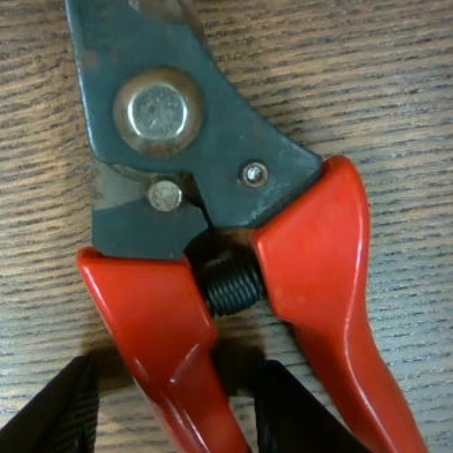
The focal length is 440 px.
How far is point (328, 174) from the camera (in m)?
0.07
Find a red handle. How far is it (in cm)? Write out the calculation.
Pixel: (150, 305)
Endpoints: (131, 372), (216, 332)
Apparent size = sqrt((216 - 131)**2 + (372 - 332)**2) = 94 px
Real size ~ 1.8 cm
Depth = focal length * real size / apparent size = 440 * 1.8 / 94 = 8.4 cm
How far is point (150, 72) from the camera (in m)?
0.07
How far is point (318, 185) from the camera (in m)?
0.07
